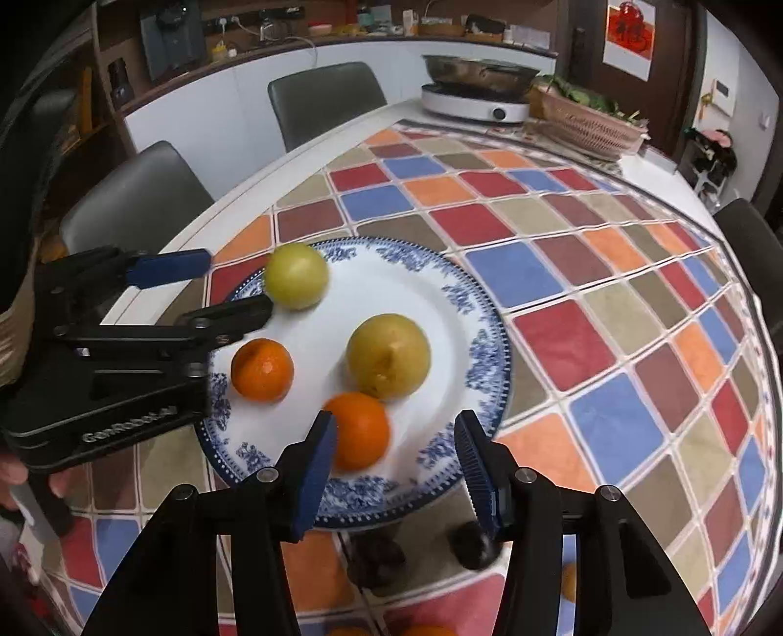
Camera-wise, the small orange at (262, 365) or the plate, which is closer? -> The small orange.
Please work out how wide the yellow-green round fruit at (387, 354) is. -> 0.04 m.
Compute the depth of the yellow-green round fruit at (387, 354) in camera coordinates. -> 0.15 m.
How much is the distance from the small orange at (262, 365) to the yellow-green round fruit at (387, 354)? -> 0.07 m.
